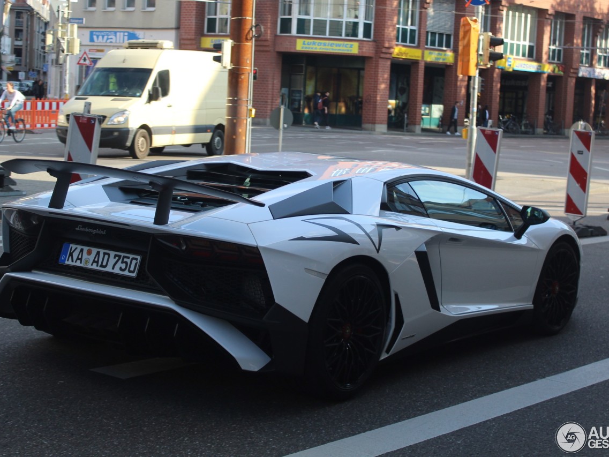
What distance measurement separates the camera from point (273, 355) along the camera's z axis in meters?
4.11

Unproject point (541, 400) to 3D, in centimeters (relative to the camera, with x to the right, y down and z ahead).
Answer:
(130, 94, 478)

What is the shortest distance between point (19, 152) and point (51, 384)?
18358 millimetres

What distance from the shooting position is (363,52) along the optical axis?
47.3 metres

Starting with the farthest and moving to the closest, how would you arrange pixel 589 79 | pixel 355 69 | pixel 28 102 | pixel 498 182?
pixel 589 79 → pixel 355 69 → pixel 28 102 → pixel 498 182

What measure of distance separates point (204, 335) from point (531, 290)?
9.51ft

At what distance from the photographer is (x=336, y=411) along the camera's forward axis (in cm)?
440

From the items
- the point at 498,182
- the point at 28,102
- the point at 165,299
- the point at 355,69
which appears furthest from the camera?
the point at 355,69

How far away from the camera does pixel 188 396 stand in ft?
14.7

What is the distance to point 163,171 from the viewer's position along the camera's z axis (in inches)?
217

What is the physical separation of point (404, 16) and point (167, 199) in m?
47.1

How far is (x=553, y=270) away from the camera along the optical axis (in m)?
6.26

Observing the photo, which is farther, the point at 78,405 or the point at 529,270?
the point at 529,270

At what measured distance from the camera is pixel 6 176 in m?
13.0

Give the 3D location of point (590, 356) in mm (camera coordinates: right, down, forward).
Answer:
(1918, 855, 5864)

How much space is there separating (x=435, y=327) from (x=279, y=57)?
43.8 m

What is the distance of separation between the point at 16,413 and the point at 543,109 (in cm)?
5883

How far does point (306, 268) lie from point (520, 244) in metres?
2.25

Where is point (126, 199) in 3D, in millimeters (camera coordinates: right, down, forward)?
(-993, -164, 4834)

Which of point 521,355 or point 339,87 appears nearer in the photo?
point 521,355

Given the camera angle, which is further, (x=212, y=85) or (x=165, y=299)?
(x=212, y=85)

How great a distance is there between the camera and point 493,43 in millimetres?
18576

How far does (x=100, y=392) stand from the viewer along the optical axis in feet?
14.6
